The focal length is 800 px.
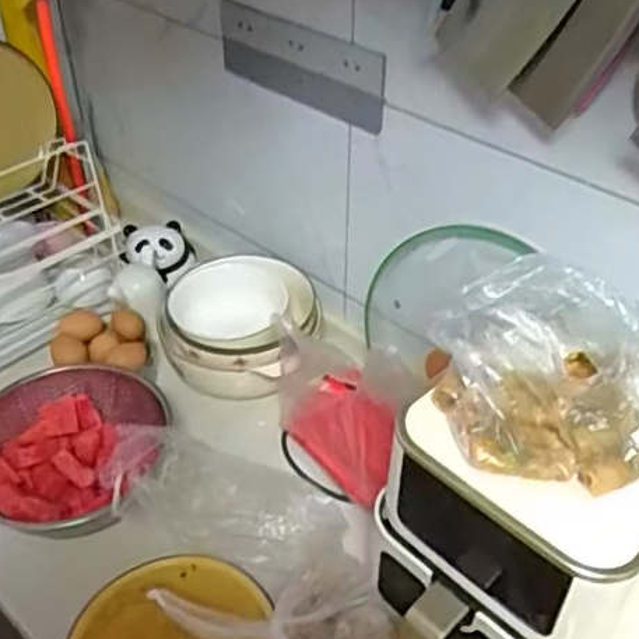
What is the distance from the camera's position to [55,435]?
98.4 cm

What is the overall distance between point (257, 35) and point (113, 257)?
1.373 feet

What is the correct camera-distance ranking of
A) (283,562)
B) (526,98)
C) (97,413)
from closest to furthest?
(526,98)
(283,562)
(97,413)

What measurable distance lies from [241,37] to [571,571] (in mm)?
704

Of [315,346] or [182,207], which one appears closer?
[315,346]

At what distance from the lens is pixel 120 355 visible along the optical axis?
1042 mm

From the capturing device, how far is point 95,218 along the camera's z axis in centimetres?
112.5

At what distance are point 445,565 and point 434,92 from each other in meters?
0.48

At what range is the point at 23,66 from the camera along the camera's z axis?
1.02 meters

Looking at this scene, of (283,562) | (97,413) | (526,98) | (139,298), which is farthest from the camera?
(139,298)

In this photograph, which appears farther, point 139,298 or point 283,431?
point 139,298

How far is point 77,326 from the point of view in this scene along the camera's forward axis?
1098mm

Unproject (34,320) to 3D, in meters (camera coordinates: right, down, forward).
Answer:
(-0.400, 0.002, 1.126)

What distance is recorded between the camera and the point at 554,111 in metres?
0.73

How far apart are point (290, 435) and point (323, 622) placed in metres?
0.30

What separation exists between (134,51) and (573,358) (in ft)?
2.40

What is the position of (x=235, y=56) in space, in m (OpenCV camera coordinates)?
(-0.107, -0.334, 1.006)

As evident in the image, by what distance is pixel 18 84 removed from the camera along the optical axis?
3.449 ft

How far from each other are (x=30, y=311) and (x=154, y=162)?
319mm

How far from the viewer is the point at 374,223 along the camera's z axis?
1.06 m

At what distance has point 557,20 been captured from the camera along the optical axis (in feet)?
2.19

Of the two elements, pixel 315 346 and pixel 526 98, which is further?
pixel 315 346

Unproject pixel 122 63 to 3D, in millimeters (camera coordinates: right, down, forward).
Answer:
(-277, -360, 1119)
